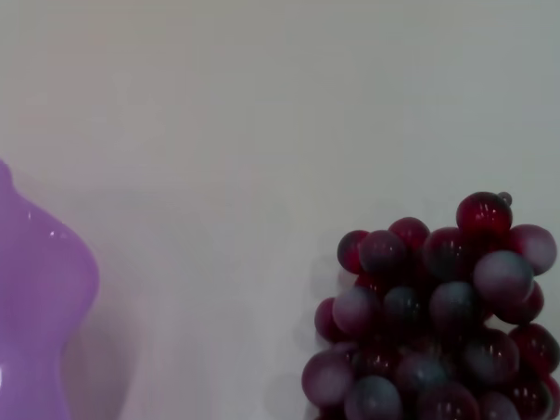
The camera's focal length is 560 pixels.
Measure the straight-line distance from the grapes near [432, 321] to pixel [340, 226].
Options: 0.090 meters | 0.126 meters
0.090 meters
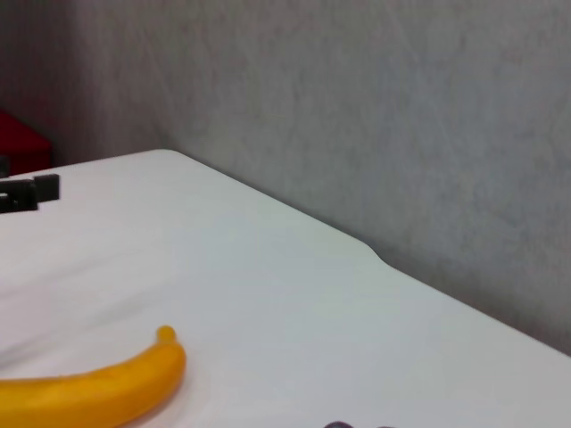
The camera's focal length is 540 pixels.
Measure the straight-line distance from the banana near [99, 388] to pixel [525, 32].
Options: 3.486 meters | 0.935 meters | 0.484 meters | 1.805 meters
0.484 meters
